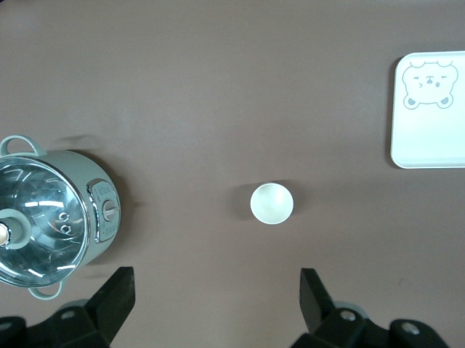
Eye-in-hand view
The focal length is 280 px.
remaining TCP advance to the nearby cup?
(1) 16.5 cm
(2) 26.1 cm
(3) 41.3 cm
(4) 65.4 cm
3

What lateral correction lines the TCP up with the nearby cup?
(1) left: 8.7 cm
(2) right: 8.7 cm
2

